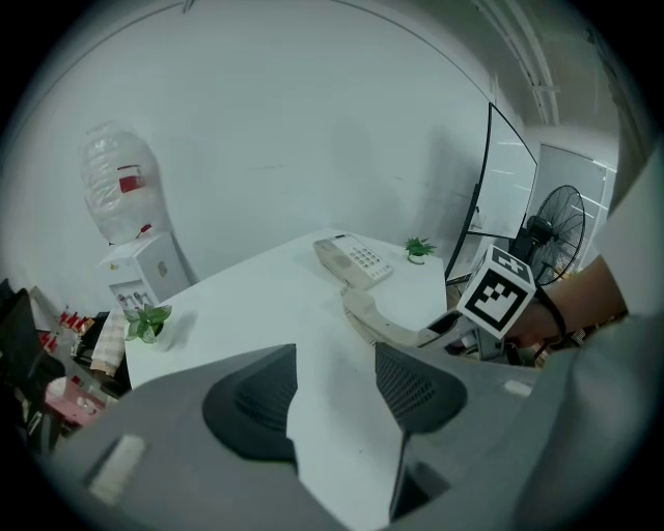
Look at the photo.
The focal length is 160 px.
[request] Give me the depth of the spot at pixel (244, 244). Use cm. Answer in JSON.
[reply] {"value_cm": 72.7}
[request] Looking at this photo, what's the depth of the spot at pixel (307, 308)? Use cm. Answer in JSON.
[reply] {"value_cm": 32.8}
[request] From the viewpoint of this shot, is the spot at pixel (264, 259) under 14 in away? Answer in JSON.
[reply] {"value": false}
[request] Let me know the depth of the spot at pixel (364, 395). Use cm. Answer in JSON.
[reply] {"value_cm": 18.5}
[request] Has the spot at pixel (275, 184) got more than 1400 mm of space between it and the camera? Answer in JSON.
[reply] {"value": false}
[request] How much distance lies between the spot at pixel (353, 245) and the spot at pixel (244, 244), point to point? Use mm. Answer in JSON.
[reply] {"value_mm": 566}
